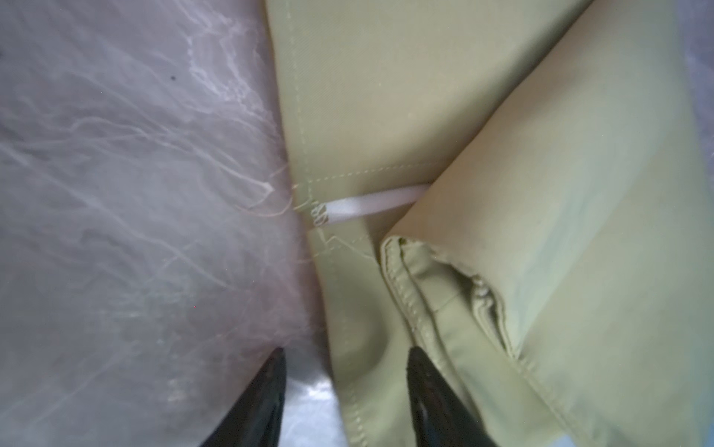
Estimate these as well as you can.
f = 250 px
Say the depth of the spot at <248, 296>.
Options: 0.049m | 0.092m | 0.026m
0.092m

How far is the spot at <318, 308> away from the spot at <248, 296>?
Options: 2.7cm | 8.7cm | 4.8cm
2.7cm

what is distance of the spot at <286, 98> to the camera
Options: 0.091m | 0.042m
0.091m

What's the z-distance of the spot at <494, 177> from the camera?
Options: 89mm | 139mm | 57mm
89mm

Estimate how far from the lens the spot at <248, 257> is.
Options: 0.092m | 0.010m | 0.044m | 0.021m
0.092m

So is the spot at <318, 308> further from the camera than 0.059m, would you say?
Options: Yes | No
Yes

